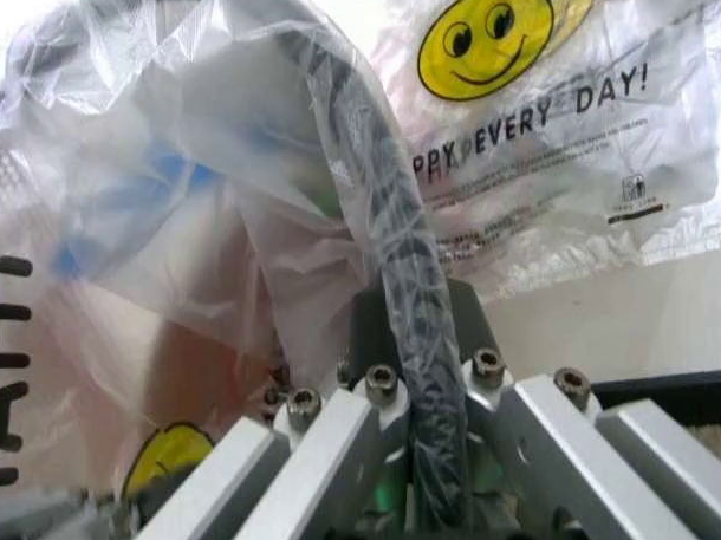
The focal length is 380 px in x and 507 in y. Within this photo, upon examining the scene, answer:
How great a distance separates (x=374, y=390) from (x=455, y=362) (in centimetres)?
2.0

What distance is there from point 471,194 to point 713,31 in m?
0.183

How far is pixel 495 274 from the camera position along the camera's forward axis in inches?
13.29

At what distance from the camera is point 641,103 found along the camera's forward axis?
285mm

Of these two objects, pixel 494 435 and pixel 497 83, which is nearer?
pixel 494 435

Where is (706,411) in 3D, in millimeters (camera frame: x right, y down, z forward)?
(345, 106, 375)

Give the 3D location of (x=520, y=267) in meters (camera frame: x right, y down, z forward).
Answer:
(0.139, -0.002, 0.330)

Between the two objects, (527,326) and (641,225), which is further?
(527,326)

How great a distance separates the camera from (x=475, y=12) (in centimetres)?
29.7

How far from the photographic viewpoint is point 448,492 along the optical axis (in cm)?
8.9

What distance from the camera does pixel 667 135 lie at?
0.283 m

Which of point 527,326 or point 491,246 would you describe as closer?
point 491,246

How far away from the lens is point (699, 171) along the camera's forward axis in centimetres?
28.0

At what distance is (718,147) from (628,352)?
16.9 centimetres

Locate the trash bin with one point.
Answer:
(376,212)

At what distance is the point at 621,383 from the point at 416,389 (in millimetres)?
408

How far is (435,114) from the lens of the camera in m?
0.315

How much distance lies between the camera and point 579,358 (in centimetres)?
40.6
